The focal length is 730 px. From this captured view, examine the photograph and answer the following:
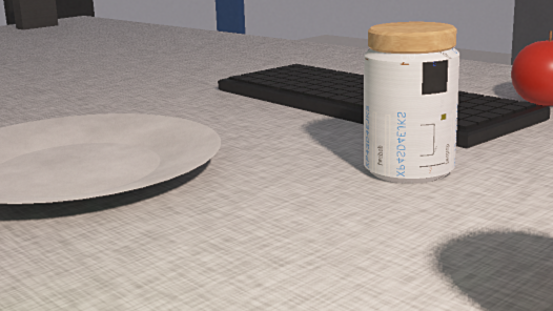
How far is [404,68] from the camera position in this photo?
522mm

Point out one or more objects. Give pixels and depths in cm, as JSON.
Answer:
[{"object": "plate", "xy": [82, 157], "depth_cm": 63.1}, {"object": "jar", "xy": [410, 101], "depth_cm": 52.8}]

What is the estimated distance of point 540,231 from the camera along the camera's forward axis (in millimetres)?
462

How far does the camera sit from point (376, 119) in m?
0.546

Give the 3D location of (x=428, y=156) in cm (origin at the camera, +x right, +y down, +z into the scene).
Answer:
(11.1, 0.0, 54.1)

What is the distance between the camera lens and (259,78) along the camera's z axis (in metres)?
0.870

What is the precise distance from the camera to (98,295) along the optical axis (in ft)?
1.303

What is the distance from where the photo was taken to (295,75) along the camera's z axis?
88.2 cm

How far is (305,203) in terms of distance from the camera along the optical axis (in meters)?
0.520

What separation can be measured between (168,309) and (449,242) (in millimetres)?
178

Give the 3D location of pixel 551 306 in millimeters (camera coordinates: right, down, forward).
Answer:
(138, 76, 374)

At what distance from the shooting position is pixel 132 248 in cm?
45.5
